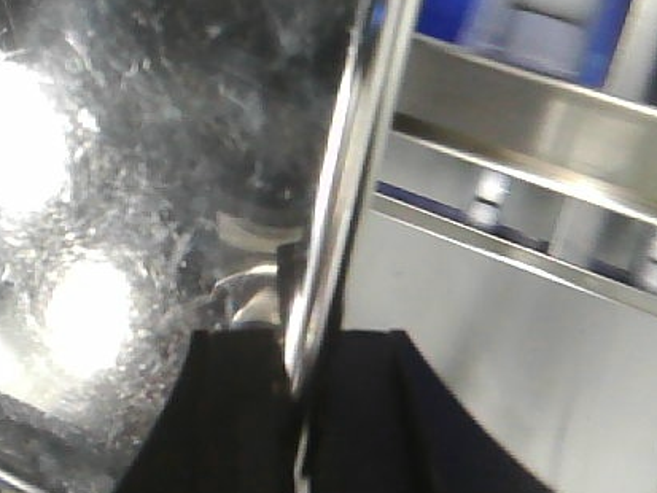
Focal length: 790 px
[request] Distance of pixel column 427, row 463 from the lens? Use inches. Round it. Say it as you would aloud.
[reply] three inches
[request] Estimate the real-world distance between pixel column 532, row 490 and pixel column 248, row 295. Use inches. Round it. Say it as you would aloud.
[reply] three inches
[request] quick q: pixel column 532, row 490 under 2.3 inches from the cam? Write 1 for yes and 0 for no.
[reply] 0
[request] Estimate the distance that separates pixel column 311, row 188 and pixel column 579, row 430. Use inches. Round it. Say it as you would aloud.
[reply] thirty-eight inches
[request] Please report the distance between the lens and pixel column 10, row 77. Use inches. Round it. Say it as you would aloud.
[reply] six inches
